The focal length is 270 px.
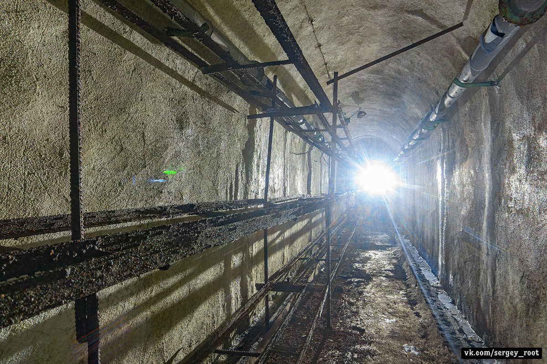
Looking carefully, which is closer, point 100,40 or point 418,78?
point 100,40

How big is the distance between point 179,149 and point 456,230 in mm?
5162

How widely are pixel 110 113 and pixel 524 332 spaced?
432cm

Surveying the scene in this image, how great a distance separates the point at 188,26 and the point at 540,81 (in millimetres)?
3260

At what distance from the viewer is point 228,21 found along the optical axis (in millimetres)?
3039

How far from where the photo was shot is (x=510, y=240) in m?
3.08

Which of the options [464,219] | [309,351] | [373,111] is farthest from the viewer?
[373,111]

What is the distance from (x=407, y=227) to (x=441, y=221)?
5965 mm

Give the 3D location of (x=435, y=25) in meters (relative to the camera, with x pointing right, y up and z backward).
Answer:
(2.29, 2.22, -3.81)

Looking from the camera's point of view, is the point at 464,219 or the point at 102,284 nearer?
the point at 102,284

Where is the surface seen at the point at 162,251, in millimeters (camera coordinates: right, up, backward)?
(-490, -310, -1194)

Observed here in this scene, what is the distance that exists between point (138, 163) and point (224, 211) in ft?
4.31

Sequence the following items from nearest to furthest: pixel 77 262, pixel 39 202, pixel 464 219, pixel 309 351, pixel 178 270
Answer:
pixel 77 262, pixel 39 202, pixel 178 270, pixel 309 351, pixel 464 219

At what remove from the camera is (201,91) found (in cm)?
291

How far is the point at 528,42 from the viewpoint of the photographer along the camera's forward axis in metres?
2.69

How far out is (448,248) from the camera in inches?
219

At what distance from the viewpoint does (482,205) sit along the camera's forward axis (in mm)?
3893

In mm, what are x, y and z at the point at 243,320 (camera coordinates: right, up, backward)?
(-435, -2022, -3924)

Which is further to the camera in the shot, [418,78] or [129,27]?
[418,78]

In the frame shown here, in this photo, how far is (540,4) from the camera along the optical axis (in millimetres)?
2068

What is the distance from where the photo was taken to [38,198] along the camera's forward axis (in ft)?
4.91

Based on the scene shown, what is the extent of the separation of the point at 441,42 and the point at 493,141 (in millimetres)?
1719

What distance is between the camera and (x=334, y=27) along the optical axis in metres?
4.15
